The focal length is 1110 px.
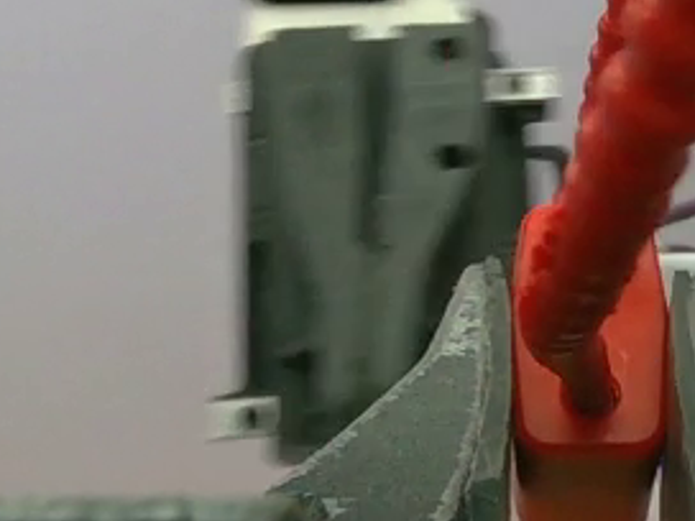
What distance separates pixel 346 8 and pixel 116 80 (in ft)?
1.830

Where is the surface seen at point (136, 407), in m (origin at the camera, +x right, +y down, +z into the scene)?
(-0.147, 0.106, 0.882)

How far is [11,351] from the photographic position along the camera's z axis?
0.883m

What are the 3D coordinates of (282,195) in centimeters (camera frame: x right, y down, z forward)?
(-1.3, -1.4, 24.9)

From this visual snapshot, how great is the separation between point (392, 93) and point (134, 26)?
586 millimetres

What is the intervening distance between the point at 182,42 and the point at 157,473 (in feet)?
1.057

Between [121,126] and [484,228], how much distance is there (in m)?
0.617

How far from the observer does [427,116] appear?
25.2cm

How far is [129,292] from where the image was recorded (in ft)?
2.822

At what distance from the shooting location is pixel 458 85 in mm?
254

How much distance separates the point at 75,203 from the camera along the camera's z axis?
33.39 inches

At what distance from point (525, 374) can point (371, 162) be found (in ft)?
0.496

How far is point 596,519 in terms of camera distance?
123 millimetres

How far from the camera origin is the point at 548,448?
0.114 metres

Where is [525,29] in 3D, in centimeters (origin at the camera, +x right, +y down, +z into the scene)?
(12.4, -16.3, 76.5)

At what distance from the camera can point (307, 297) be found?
0.245 metres

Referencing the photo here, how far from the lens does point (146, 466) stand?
892 millimetres
